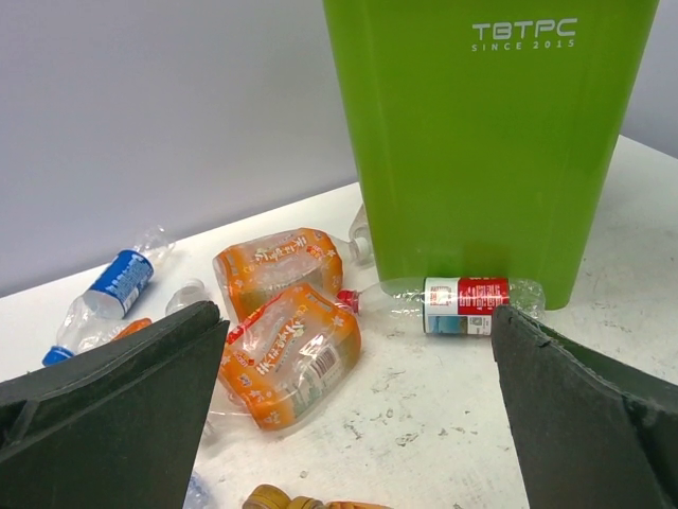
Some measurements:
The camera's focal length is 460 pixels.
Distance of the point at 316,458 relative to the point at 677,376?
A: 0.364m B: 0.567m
A
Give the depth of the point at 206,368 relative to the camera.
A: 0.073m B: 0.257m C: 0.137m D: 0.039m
C
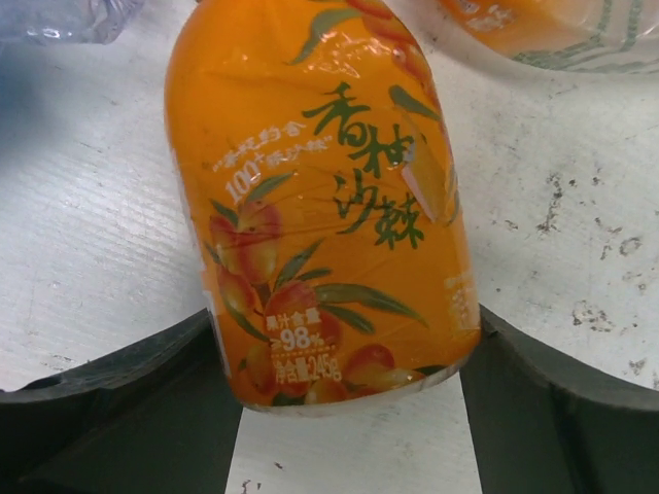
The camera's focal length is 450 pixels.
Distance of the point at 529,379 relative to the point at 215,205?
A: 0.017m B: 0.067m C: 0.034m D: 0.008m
B
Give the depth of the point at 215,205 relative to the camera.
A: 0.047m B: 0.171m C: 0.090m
C
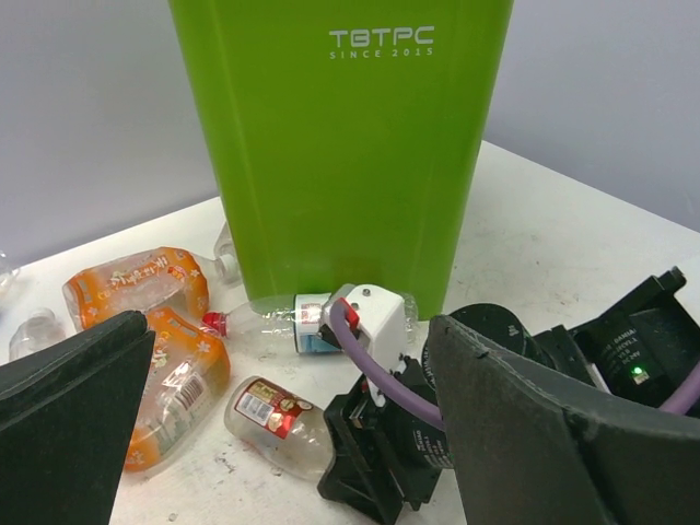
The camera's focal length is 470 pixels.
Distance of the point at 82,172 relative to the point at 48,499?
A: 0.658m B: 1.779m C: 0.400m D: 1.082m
A
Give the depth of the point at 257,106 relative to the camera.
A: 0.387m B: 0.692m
A
